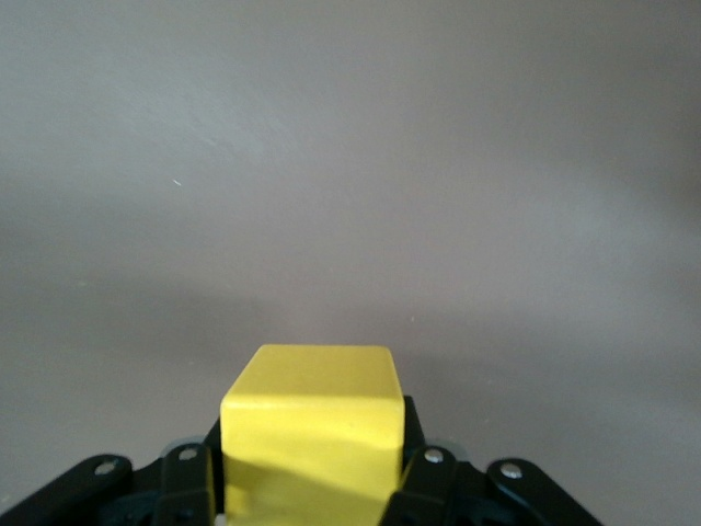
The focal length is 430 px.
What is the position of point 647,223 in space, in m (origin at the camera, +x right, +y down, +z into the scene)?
(0.184, -0.026, 0.262)

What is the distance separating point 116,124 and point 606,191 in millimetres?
312

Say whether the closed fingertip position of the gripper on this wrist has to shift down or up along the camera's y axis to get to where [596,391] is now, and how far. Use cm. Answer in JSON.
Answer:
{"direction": "down", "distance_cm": 2.3}

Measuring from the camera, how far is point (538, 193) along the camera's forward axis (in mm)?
263

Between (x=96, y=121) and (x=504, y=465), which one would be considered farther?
(x=96, y=121)

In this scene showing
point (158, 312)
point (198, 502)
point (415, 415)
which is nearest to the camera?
point (198, 502)

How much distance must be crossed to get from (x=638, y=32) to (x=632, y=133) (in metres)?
0.058

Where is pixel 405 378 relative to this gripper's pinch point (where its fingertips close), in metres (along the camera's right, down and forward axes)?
(0.045, 0.015, 0.116)

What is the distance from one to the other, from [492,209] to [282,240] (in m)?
0.134

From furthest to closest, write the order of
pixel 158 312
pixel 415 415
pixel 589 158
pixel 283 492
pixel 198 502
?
pixel 158 312, pixel 589 158, pixel 415 415, pixel 283 492, pixel 198 502

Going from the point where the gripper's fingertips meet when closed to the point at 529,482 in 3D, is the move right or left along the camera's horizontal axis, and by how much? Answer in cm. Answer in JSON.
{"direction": "right", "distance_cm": 5.3}

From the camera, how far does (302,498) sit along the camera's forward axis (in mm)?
116

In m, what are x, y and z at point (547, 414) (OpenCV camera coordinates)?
(0.128, 0.099, 0.278)

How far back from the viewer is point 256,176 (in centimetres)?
26.9

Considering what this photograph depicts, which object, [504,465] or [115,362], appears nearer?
[504,465]

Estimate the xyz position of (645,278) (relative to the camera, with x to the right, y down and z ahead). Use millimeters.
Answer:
(185, 9, 266)

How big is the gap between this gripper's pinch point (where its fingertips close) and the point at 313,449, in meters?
0.050

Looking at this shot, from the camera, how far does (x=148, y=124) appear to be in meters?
0.268

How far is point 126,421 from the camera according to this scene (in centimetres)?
29.1

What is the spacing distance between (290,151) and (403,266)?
102 millimetres

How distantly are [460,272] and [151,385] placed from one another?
22.1cm

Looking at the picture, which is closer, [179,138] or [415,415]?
[415,415]

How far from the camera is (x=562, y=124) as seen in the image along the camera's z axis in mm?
258

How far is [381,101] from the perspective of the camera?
0.856 ft

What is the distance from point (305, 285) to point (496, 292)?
12.3cm

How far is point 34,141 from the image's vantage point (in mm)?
272

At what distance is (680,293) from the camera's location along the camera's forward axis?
266mm
